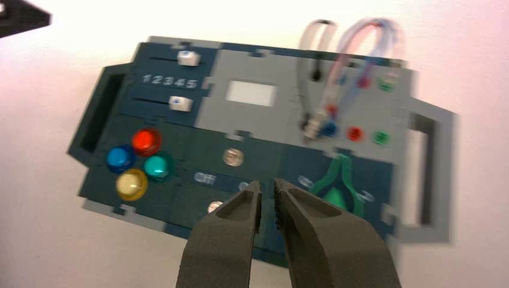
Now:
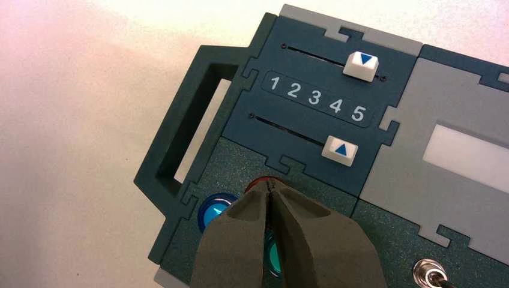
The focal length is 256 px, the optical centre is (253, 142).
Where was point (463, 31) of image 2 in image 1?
[279, 36]
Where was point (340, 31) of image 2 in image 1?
[180, 44]
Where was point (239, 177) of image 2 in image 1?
[129, 133]
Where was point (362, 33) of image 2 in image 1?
[190, 43]
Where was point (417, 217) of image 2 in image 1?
[224, 129]
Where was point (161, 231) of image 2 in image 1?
[86, 177]
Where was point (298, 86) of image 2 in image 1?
[157, 77]
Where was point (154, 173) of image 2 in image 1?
[80, 144]
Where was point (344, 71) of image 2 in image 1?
[179, 63]
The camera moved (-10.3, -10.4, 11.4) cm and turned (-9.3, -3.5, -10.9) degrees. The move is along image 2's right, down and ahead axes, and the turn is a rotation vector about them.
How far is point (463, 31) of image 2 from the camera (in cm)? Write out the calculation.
In image 1: (279, 36)
Lens distortion: small
With the camera's turn undone = (279, 36) rotated by (9.3, 3.5, 10.9) degrees = (324, -9)
Parallax in x = 324 − 463 = -139 px
Pixels from centre = 324 − 253 = 71 px
Depth = (focal length × move right − pixels from centre × move ahead) / parallax = (256 × (-10.3) − 71 × 11.4) / (-139) = (-2636.8 − 809.4) / (-139) = -3446.2 / (-139) = 24.8 cm
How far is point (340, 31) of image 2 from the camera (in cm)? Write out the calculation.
In image 1: (180, 44)
Lens distortion: small
With the camera's turn undone = (180, 44) rotated by (9.3, 3.5, 10.9) degrees = (216, -17)
Parallax in x = 216 − 340 = -124 px
Pixels from centre = 216 − 253 = -37 px
Depth = (focal length × move right − pixels from centre × move ahead) / parallax = (256 × (-10.3) − (-37) × 11.4) / (-124) = (-2636.8 − (-421.8)) / (-124) = -2215 / (-124) = 17.9 cm
